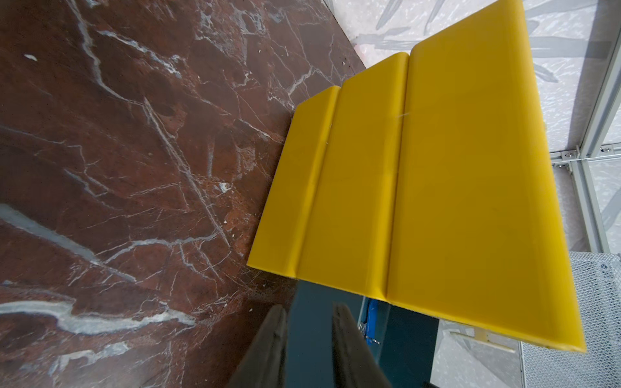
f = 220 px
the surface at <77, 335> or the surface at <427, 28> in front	the surface at <77, 335>
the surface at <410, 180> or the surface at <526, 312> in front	the surface at <526, 312>
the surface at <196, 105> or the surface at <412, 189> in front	the surface at <412, 189>
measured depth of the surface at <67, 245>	14 centimeters
